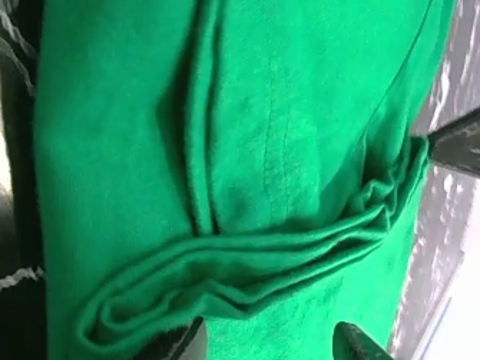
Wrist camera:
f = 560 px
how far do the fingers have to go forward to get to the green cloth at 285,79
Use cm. 3.9cm
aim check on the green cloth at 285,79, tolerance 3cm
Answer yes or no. no
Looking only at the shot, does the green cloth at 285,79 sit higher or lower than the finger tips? higher
